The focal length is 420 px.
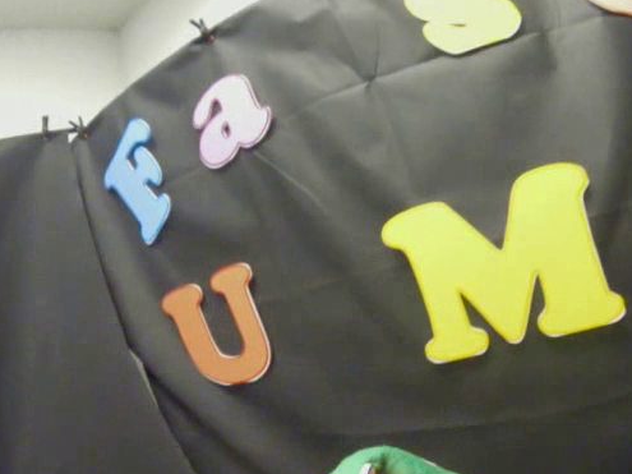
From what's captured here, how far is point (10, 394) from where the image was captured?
2.538 ft

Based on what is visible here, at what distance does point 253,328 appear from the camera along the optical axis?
0.90 m

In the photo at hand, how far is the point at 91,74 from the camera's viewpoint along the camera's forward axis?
5.378 feet

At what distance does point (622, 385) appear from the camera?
22.15 inches

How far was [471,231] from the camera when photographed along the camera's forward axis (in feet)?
2.15

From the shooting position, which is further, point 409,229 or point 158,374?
point 158,374

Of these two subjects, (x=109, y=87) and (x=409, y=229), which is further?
(x=109, y=87)

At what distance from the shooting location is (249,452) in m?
0.95

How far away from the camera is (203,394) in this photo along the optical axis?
98.2 cm

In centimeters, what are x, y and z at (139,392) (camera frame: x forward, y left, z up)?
(100.9, 50.0, -46.2)

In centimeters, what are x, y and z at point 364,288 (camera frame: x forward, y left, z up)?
(76.5, -8.9, -10.7)

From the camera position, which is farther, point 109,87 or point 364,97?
point 109,87

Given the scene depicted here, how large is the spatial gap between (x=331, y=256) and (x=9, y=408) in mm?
895

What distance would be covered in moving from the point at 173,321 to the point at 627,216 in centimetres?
104.1

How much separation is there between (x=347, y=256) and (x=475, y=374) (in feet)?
1.14

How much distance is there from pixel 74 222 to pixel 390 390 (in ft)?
3.43

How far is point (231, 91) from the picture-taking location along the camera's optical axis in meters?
0.86

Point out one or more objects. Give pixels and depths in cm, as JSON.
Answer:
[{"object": "black cloth wall", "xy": [419, 415], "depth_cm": 74.2}]
